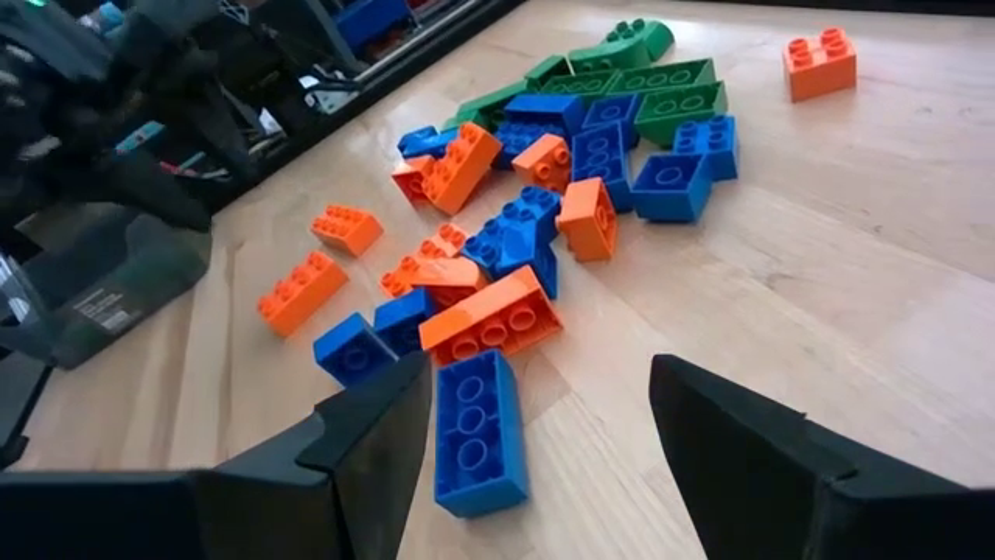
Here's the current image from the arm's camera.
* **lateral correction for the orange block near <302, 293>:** Left.
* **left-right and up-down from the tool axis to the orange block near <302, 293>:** Left 15.5 cm / down 7.9 cm.
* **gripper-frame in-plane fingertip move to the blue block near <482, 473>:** Left 1.7 cm / down 8.2 cm.
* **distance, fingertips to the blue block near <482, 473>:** 10.5 cm.
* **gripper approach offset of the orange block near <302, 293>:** 24.5 cm.
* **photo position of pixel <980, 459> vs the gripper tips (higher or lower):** Lower.
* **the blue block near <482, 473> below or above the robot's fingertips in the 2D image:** Below.
